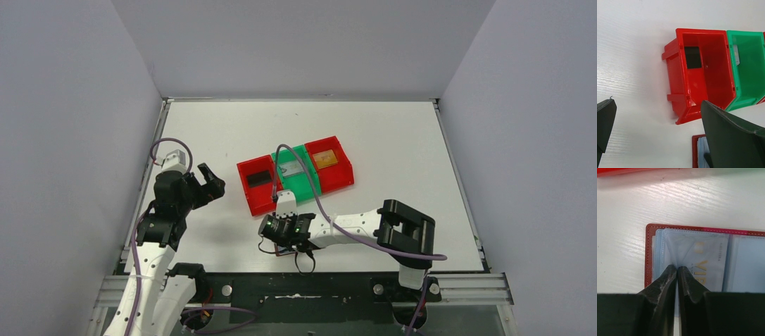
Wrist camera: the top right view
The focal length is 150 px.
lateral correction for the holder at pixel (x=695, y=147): Right: 8.1 centimeters.
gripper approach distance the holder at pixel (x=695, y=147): 2.9 centimeters.
